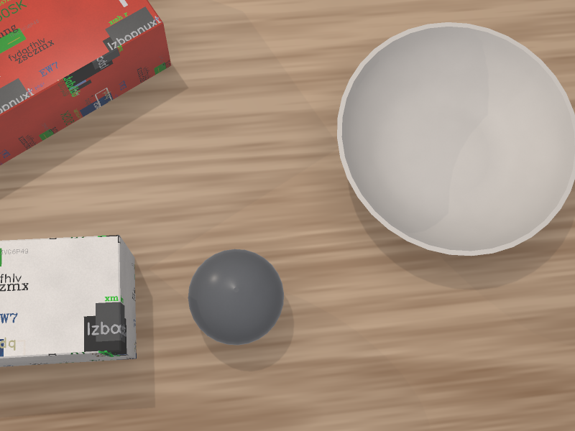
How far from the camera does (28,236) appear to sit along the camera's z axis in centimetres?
50.0

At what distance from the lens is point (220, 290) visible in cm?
44.4

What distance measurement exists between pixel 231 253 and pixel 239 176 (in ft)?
0.244

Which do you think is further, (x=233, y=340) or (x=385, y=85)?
(x=385, y=85)

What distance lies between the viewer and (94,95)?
0.502 m

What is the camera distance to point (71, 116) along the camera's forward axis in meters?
0.509

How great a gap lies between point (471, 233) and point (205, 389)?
0.193 m

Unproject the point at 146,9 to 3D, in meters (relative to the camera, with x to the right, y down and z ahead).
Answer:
(-0.084, -0.123, 0.473)

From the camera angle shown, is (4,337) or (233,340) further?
(233,340)

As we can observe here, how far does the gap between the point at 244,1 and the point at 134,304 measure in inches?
8.70

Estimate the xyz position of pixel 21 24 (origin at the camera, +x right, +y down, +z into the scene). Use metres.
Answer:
(-0.156, -0.113, 0.466)

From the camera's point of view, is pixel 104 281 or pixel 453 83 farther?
pixel 453 83

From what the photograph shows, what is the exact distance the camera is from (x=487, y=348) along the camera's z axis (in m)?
0.502

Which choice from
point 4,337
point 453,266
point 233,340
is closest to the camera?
point 4,337

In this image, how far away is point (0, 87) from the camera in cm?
45.6

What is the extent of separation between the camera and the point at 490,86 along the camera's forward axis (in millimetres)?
530

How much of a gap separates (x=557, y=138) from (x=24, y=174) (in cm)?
34.3

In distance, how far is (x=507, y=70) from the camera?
52.2 centimetres

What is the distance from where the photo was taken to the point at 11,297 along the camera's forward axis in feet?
1.385

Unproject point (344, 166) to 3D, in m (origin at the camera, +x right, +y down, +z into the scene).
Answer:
(0.035, -0.030, 0.482)

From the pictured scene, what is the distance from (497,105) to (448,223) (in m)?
0.090

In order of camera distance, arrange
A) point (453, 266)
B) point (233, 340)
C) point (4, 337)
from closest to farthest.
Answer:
point (4, 337) < point (233, 340) < point (453, 266)

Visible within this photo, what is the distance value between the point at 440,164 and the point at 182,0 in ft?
0.684
